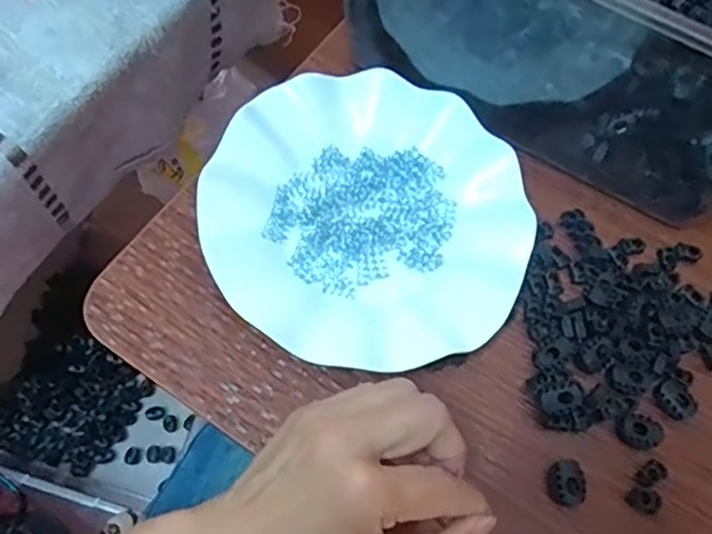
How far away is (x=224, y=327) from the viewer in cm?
34.4

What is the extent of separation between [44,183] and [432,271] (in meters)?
0.28

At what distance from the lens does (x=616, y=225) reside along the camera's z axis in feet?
1.26

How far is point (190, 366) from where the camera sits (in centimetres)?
33.5

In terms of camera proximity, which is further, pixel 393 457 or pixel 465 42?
pixel 465 42

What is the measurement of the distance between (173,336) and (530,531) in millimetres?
212

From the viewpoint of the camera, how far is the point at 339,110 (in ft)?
1.27

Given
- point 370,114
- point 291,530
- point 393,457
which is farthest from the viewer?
point 370,114

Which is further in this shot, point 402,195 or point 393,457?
point 402,195

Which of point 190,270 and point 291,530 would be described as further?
point 190,270

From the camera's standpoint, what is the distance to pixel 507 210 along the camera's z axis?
36.3cm

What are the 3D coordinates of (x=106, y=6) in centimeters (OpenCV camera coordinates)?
(-17.8, -18.6, 44.4)

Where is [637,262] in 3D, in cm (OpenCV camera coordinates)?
(16.9, -0.3, 37.2)

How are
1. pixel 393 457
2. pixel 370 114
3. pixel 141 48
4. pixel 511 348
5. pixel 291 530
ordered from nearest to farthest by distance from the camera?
pixel 291 530
pixel 393 457
pixel 511 348
pixel 370 114
pixel 141 48

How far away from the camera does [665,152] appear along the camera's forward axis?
393 millimetres

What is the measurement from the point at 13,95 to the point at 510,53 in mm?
318

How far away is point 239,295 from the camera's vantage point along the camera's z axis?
0.33m

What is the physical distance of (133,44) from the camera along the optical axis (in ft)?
1.44

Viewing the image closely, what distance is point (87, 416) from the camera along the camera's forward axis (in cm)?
78.0

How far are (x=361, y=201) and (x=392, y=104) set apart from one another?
0.219 feet

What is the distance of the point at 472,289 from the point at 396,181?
82 mm

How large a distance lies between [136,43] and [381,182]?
0.21 m

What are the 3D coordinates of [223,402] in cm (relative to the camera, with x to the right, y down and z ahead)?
(-7.0, 7.1, 32.7)
